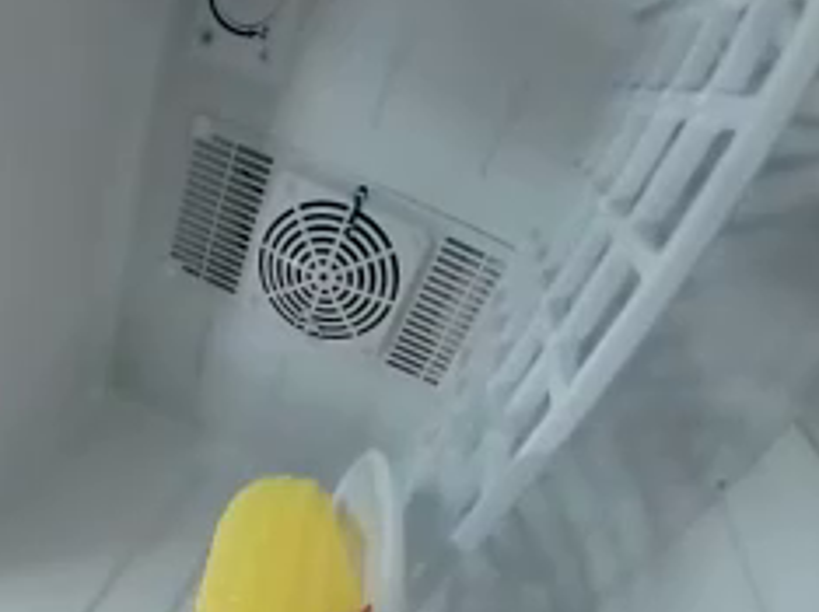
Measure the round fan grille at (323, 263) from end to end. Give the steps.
Real span ≈ 8.4 cm
Endpoints: (278, 218), (384, 324)
Apparent span = √((384 − 278)² + (324 − 218)²) = 150 px
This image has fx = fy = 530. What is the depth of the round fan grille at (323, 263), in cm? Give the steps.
Distance from the camera = focal length × real span ÷ apparent span = 530 × 8.4 ÷ 150 = 29.7 cm
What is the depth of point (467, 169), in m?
0.25
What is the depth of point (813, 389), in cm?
22.4
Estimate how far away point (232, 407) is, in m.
0.36
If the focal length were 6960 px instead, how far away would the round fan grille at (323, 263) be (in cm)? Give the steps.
Distance from the camera = focal length × real span ÷ apparent span = 6960 × 8.4 ÷ 150 = 389.8 cm
